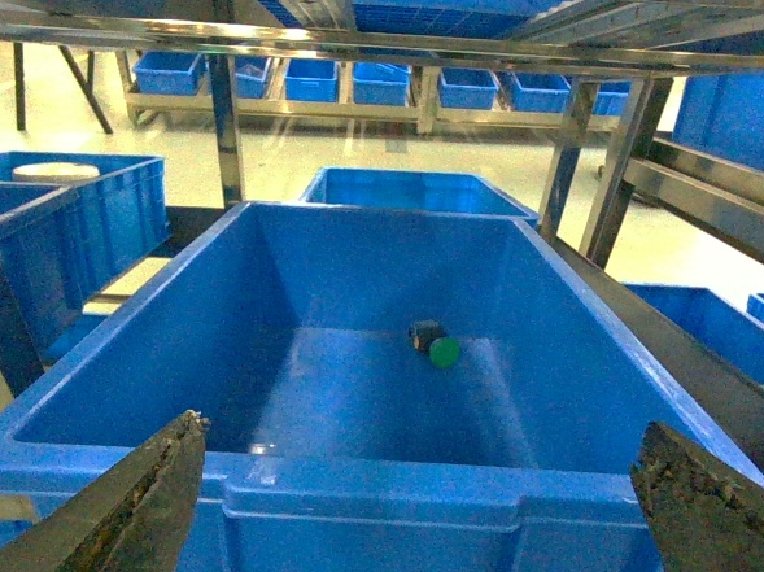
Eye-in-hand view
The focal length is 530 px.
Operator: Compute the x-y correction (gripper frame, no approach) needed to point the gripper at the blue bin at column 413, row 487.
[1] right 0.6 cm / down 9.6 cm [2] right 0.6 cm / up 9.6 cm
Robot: 1
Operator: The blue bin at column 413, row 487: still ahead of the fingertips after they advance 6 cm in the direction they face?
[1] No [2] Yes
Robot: 2
